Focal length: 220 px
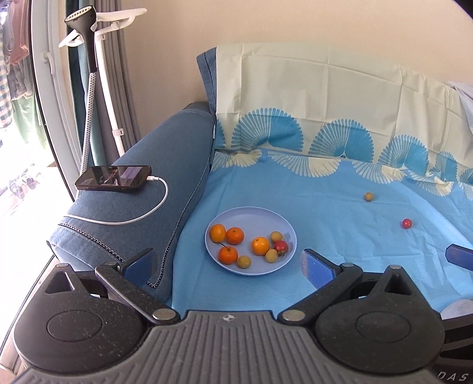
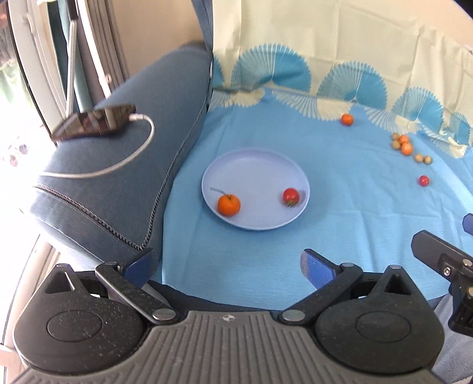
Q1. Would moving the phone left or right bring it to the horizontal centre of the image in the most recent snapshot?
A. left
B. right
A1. B.

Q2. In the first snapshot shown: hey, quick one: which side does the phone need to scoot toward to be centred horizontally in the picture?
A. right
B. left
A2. A.

